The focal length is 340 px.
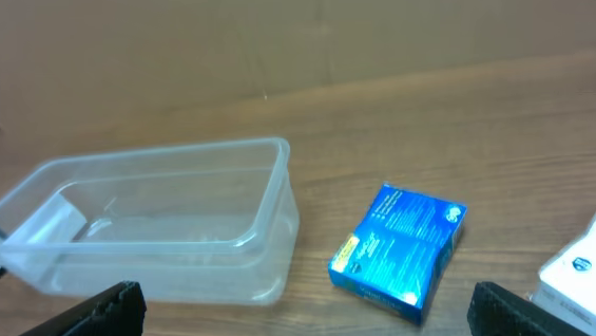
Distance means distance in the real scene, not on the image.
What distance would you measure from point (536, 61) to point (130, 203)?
2.047 feet

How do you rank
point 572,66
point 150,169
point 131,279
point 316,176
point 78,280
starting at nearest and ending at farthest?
1. point 131,279
2. point 78,280
3. point 150,169
4. point 316,176
5. point 572,66

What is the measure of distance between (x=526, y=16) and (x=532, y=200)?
34.8cm

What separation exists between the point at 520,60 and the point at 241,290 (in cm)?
54.4

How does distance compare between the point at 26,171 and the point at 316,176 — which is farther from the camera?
the point at 26,171

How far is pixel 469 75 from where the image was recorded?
53.5 centimetres

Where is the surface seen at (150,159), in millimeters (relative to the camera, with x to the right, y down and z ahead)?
(-163, -10, 378)

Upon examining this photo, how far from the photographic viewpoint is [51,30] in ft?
2.162

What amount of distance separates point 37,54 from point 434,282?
83.2 cm

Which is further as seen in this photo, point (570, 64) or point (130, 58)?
point (130, 58)

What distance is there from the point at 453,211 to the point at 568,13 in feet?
1.406

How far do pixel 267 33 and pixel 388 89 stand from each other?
0.231 metres

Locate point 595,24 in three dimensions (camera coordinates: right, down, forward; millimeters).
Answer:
(447, -215, 509)

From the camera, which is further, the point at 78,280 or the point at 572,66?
the point at 572,66

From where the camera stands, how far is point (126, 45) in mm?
655

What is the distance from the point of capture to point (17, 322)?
360mm

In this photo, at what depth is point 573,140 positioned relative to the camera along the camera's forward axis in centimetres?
37.2

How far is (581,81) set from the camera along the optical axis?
0.452 metres

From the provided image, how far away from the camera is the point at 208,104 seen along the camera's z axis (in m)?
0.690

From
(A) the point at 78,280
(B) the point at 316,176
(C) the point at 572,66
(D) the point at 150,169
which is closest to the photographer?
(A) the point at 78,280

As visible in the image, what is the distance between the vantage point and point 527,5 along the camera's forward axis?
0.509 meters

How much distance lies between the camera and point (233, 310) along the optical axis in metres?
0.310

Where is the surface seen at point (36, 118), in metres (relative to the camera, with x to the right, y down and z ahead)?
(-0.617, -0.116, 0.808)
